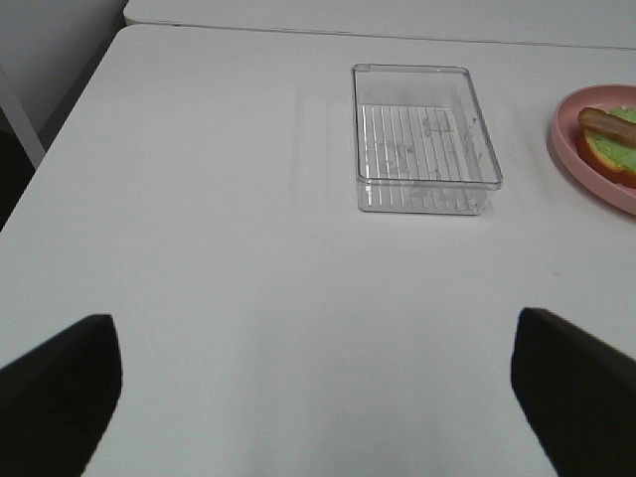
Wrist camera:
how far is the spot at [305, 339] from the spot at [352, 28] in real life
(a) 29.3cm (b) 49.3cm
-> b
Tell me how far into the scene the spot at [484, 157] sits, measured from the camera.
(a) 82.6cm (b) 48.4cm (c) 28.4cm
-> b
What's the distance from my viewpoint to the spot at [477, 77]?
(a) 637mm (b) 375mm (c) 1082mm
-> a
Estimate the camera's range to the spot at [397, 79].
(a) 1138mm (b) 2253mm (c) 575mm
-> c
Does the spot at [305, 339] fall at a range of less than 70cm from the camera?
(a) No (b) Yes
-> b
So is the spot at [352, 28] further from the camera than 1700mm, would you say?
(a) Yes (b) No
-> b
